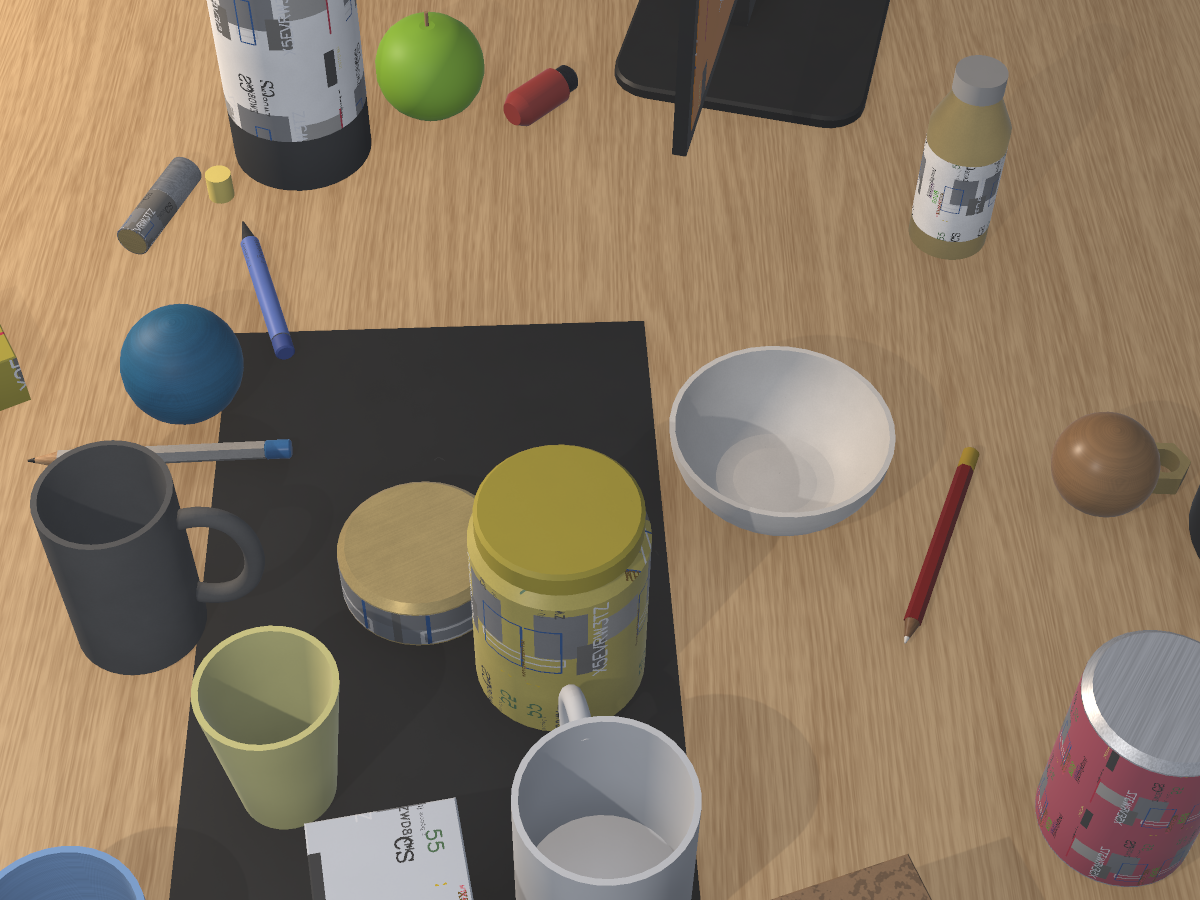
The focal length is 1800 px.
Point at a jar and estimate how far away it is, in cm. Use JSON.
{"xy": [559, 582], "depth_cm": 78.9}
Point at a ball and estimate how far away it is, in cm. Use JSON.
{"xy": [181, 364], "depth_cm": 96.2}
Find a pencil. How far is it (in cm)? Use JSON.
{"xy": [940, 542], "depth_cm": 95.6}
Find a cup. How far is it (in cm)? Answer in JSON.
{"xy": [271, 707], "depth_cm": 85.1}
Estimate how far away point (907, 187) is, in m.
1.150
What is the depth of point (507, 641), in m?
0.831
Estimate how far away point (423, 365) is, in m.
1.042
